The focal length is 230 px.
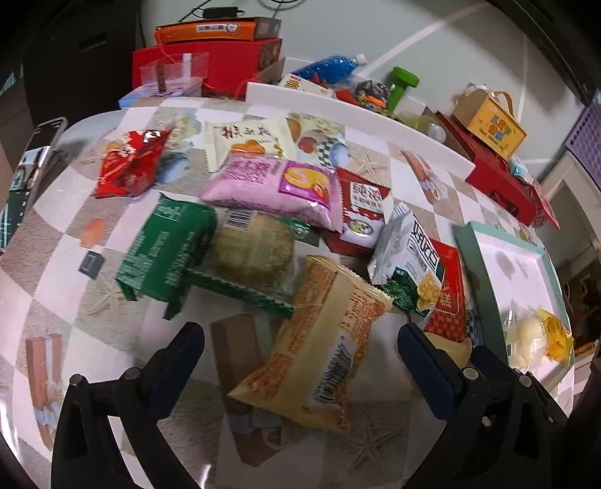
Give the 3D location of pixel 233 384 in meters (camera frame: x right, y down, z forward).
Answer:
(-0.038, 0.072, 0.115)

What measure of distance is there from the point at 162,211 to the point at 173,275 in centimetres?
5.0

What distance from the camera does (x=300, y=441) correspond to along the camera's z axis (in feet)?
0.341

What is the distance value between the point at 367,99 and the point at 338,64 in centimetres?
10.7

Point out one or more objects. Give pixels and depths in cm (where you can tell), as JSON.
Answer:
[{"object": "worktop", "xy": [56, 211]}, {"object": "yellow packet", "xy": [319, 346], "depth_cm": 10.5}]

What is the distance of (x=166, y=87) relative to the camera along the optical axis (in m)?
0.277

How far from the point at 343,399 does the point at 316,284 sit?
2.61 inches

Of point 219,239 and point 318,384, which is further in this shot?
point 219,239

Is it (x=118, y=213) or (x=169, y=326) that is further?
(x=118, y=213)

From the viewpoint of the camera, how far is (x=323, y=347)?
0.105 metres

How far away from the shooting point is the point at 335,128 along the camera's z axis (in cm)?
25.3

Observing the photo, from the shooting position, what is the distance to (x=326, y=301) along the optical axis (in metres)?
0.119

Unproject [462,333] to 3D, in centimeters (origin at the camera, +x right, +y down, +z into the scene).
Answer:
(14.1, 6.4, 15.6)

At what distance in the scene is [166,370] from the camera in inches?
2.61

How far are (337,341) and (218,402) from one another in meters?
0.076

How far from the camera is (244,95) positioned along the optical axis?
279 mm

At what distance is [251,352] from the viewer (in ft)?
0.416

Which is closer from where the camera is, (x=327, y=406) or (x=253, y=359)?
(x=327, y=406)
